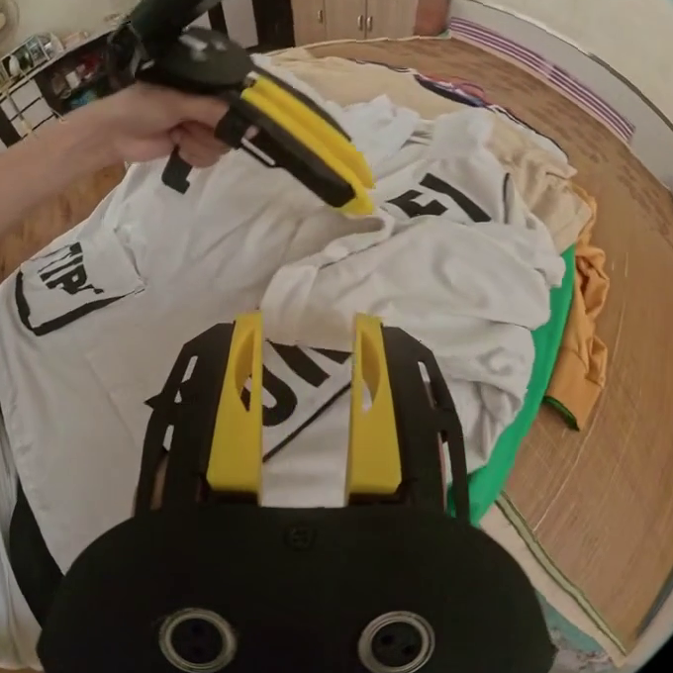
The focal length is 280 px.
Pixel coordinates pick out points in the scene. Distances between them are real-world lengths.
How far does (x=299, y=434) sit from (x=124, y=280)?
9.75 inches

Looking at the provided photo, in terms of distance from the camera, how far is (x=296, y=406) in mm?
218

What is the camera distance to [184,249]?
0.823ft

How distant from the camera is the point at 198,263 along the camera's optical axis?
0.249 metres

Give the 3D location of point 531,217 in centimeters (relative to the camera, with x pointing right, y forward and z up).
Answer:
(21.5, 24.3, 12.1)

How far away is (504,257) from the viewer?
0.216m

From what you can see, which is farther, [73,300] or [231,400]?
[73,300]

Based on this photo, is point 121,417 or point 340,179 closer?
point 340,179

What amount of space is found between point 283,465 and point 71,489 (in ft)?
0.620

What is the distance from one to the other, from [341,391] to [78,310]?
280 millimetres

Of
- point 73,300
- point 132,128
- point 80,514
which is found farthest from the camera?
point 73,300

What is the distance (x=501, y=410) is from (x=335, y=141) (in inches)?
9.09

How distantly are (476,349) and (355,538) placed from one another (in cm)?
19.1

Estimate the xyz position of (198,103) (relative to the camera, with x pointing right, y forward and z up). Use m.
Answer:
(-0.070, 0.103, 0.125)

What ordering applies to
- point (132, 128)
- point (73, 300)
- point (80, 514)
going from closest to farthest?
point (132, 128)
point (80, 514)
point (73, 300)

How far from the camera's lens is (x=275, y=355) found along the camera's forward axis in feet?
0.723

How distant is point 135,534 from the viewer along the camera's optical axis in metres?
0.038

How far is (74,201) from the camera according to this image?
1066mm

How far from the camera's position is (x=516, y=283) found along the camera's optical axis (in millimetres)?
213

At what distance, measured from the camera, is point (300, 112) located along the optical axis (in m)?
0.129

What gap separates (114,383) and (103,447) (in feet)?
0.198

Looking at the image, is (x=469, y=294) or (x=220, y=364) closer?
(x=220, y=364)

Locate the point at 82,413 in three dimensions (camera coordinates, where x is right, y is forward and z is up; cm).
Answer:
(-22.1, 17.5, -7.5)
